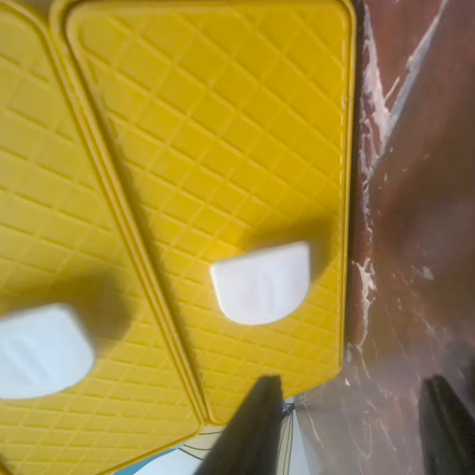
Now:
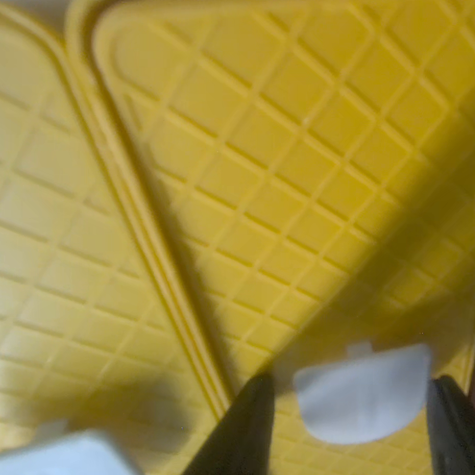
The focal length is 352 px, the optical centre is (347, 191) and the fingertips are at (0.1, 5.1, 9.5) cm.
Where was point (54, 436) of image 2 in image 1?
[27, 308]
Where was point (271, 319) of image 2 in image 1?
[193, 228]
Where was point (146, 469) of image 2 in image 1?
[97, 346]
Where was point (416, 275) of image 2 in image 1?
[296, 194]
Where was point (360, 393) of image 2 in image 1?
[261, 280]
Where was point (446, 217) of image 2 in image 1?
[312, 152]
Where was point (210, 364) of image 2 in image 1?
[147, 263]
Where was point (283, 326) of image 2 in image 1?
[202, 234]
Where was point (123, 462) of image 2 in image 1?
[85, 333]
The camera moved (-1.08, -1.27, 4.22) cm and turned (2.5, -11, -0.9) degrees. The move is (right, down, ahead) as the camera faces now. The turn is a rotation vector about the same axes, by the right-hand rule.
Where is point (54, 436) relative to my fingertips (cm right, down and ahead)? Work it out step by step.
In image 1: (27, 308)
Lens distortion: small
Without the rotation = (27, 308) rotated by (-2.5, 11, 0.9) degrees = (128, 304)
Shift in y = 304 - 436 = -132 px
Pixels from centre = 304 - 191 = 113 px
Depth = (focal length * move down - pixels from centre * move ahead) / shift = (352 * (-1.27) - 113 * 4.22) / (-132) = (-447.04 - 476.86) / (-132) = -923.9 / (-132) = 7.0 cm
Right of the camera ~ -5.8 cm
Down from the camera ~ 4.6 cm
From the fingertips = (right, down, depth) - fingertips = (-5.8, 4.6, 7.0) - (0.1, 5.1, 9.5) = (-5.9, -0.5, -2.5) cm
Is that point where the fingertips would close? no
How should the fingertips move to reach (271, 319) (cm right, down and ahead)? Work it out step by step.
In image 1: (193, 228)
Lens distortion: small
Without the rotation = (193, 228) rotated by (-2.5, 11, 0.9) degrees = (267, 239)
Shift in y = 239 - 319 = -80 px
Pixels from centre = 239 - 191 = 48 px
Depth = (focal length * move down - pixels from centre * move ahead) / shift = (352 * (-1.27) - 48 * 4.22) / (-80) = (-447.04 - 202.56) / (-80) = -649.6 / (-80) = 8.1 cm
Right of the camera ~ -1.7 cm
Down from the camera ~ 2.7 cm
From the fingertips = (right, down, depth) - fingertips = (-1.7, 2.7, 8.1) - (0.1, 5.1, 9.5) = (-1.8, -2.4, -1.4) cm
Is that point where the fingertips would close? no
